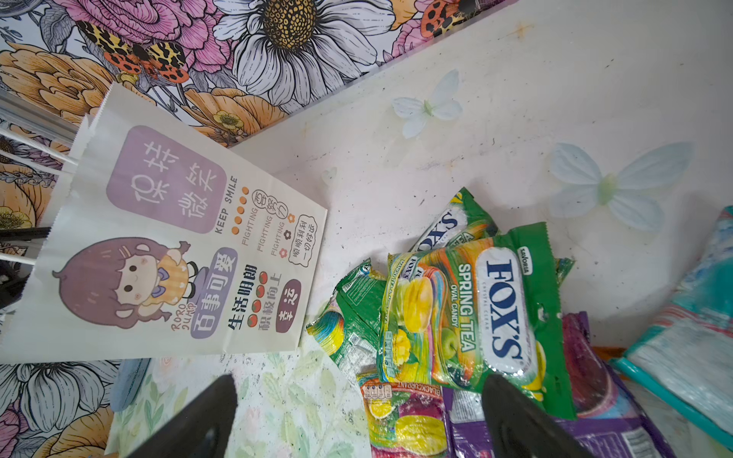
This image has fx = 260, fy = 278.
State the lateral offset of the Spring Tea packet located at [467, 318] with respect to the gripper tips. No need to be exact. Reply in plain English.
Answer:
For the fingers to line up with the Spring Tea packet located at [467, 318], the hand should shift 92 mm to the right.
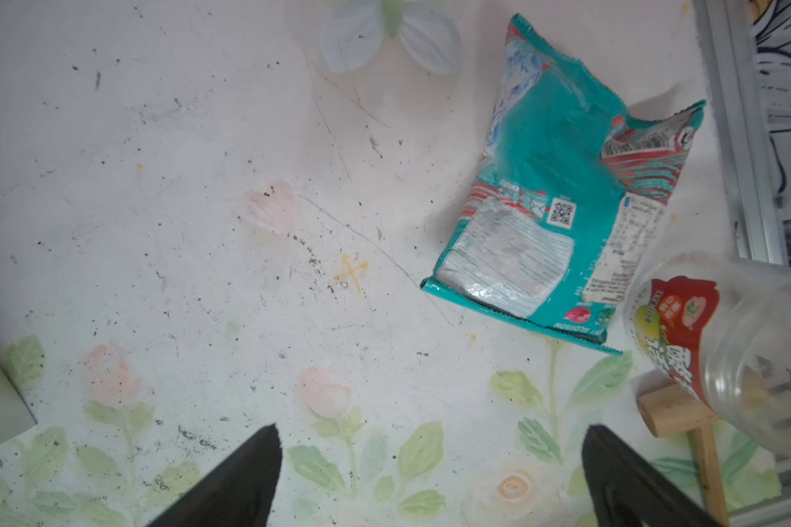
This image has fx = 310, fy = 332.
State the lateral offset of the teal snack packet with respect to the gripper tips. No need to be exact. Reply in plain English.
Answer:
For the fingers to line up with the teal snack packet, the hand should shift 57 mm to the right.
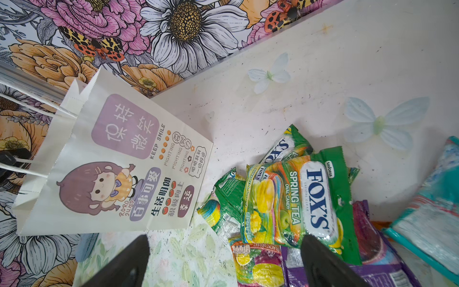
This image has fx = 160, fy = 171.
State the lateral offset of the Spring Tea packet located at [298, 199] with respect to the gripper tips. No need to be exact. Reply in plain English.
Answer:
For the fingers to line up with the Spring Tea packet located at [298, 199], the hand should shift 103 mm to the right.
